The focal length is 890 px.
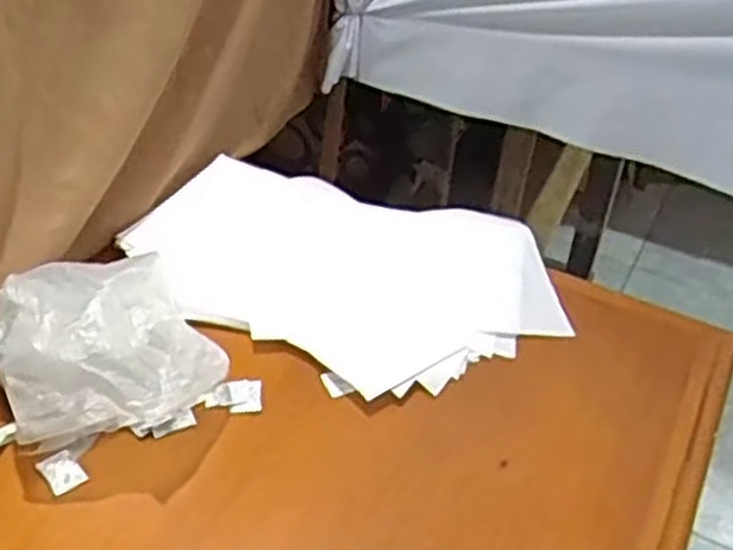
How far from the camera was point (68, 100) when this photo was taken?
0.83 m

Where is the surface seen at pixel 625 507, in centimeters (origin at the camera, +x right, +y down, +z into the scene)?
(22.0, 19.8, 76.8)

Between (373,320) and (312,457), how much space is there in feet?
0.95

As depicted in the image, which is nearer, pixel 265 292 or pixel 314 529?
pixel 314 529

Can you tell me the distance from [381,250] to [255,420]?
320mm

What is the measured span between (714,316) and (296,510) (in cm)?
167.0

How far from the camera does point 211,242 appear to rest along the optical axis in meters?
1.05

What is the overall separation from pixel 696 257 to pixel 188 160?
1589 millimetres

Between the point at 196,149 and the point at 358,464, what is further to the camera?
the point at 196,149

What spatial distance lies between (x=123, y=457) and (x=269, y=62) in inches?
23.72

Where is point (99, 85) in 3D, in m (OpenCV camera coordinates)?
(-0.264, -0.188, 0.866)

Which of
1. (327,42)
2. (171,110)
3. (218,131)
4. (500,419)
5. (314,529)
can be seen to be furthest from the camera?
(327,42)

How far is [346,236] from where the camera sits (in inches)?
41.66

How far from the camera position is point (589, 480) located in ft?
2.57

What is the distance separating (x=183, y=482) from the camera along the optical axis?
0.74 m

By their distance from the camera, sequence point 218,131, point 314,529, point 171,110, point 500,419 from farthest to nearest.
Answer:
point 218,131 > point 171,110 > point 500,419 > point 314,529

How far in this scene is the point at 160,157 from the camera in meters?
1.00

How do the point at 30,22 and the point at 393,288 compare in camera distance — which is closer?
the point at 30,22

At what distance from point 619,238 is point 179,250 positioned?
1439 millimetres

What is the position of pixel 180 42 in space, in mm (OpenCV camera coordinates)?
(-204, -255, 965)

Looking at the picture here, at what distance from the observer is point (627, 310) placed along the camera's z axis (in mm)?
978

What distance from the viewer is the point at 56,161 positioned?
83.8 cm

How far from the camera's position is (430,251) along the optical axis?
1049 mm
